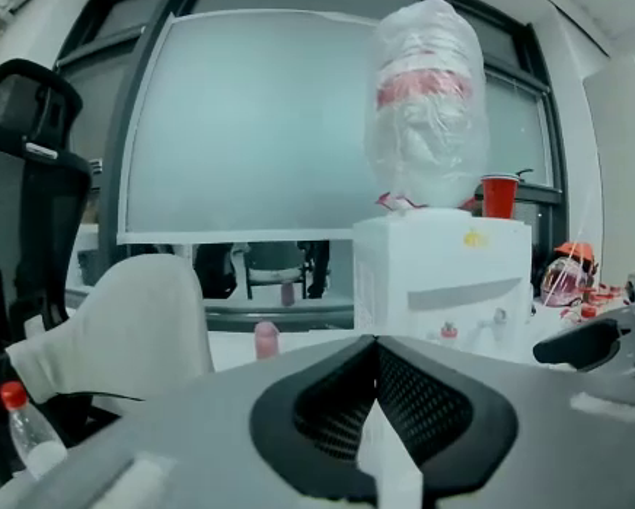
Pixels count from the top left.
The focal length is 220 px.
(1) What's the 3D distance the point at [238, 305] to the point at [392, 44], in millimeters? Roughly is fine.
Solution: About 1187 mm.
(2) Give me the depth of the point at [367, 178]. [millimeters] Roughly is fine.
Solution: About 950 mm.
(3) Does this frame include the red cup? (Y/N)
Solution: Y.
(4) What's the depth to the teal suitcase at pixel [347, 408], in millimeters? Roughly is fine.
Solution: Teal suitcase not visible.
